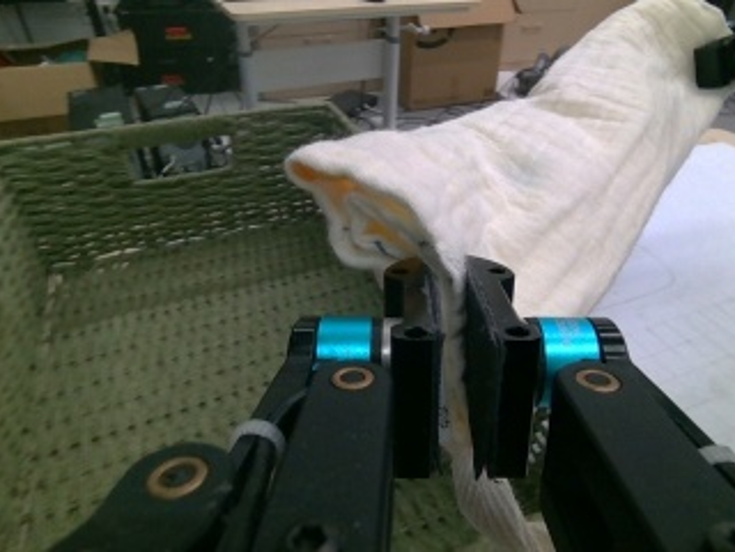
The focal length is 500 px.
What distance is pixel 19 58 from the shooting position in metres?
2.238

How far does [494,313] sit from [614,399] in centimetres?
2.5

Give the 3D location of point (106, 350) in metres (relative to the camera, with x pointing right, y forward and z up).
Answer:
(-0.185, 0.365, -0.053)

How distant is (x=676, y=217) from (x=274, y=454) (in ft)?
1.919

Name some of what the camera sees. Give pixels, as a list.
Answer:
- cloth (550, 182)

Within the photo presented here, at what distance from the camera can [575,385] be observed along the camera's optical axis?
0.067 metres

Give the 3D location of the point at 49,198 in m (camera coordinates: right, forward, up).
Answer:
(-0.247, 0.401, 0.060)

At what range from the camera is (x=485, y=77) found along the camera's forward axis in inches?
100.85

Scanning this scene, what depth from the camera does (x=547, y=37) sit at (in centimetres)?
290.1

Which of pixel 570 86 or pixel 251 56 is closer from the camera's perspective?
pixel 570 86

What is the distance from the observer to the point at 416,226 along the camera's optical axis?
0.359 ft

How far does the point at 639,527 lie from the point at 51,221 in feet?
1.523

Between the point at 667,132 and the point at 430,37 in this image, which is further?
the point at 430,37

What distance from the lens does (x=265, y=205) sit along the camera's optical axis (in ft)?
1.552

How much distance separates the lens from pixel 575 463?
0.062m

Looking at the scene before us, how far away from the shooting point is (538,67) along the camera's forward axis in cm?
261.6

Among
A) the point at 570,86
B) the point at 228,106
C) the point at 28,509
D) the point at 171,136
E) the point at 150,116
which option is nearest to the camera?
the point at 570,86

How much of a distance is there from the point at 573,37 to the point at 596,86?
3.270m
